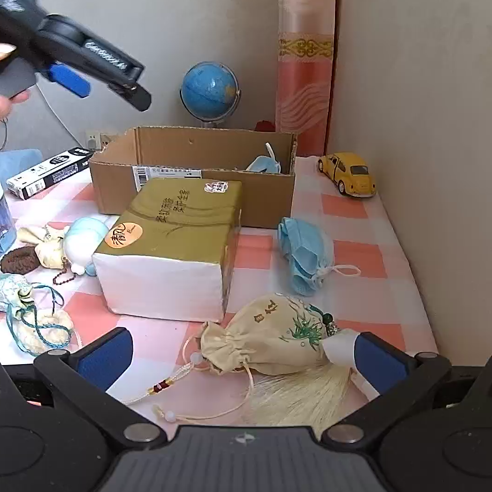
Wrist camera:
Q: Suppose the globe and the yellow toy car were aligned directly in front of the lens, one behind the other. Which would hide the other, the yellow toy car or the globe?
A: the yellow toy car
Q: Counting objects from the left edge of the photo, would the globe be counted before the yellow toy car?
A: yes
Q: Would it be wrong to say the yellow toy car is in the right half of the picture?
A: no
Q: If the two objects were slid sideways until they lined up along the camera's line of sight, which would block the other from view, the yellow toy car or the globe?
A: the yellow toy car
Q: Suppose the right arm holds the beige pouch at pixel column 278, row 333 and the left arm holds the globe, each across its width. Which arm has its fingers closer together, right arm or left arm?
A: right arm
